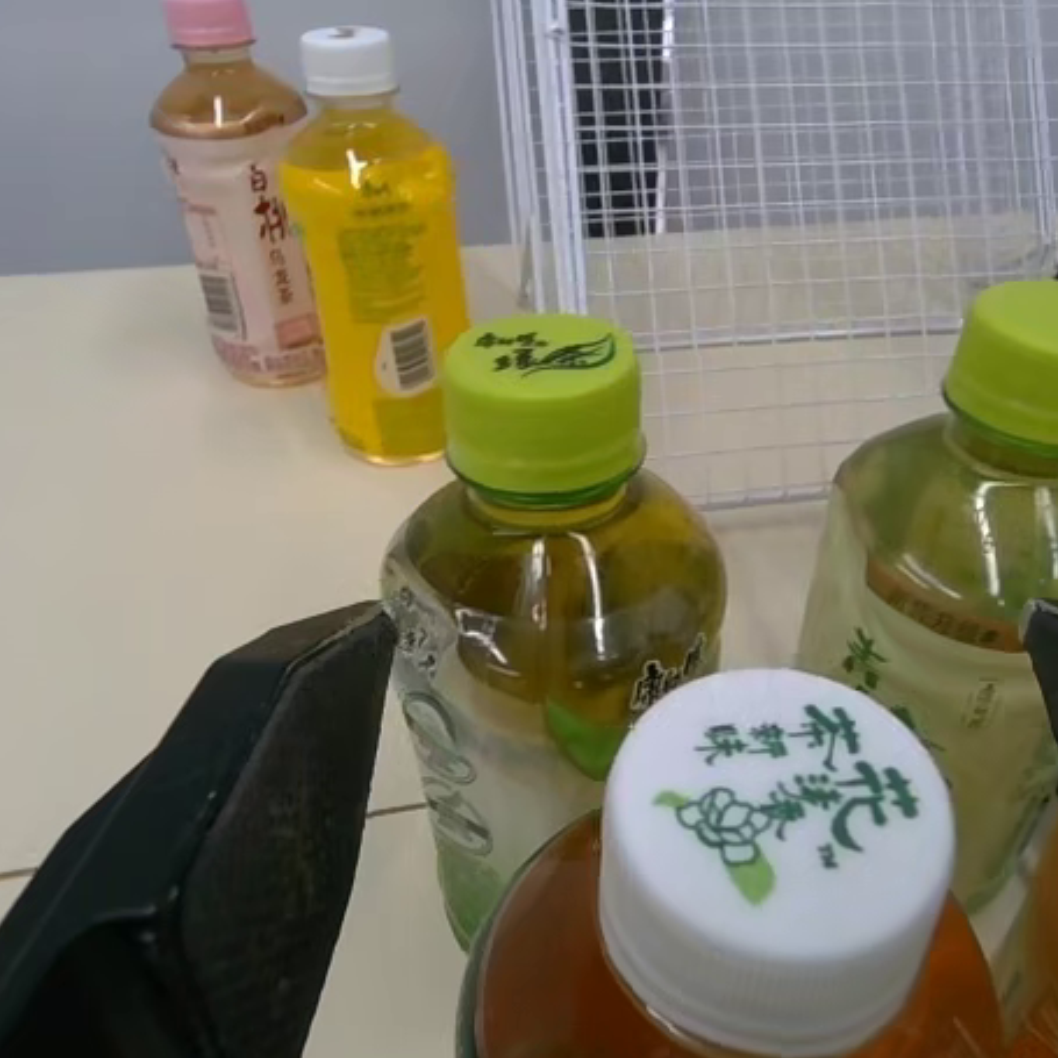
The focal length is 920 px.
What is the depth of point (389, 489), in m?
0.376
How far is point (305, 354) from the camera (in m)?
0.424
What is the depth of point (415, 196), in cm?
32.2
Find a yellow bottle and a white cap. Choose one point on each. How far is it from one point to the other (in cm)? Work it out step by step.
Yellow bottle: at (366, 180), depth ≈ 31.3 cm
White cap: at (775, 815), depth ≈ 7.2 cm
Difference across the image ≈ 18.0 cm
Depth difference = 31.3 − 7.2 = 24.1 cm
Total distance = √(difference across the image² + depth difference²) = √(18.0² + 24.1²) = 30.1 cm
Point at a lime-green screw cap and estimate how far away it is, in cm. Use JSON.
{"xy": [1054, 356], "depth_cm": 14.0}
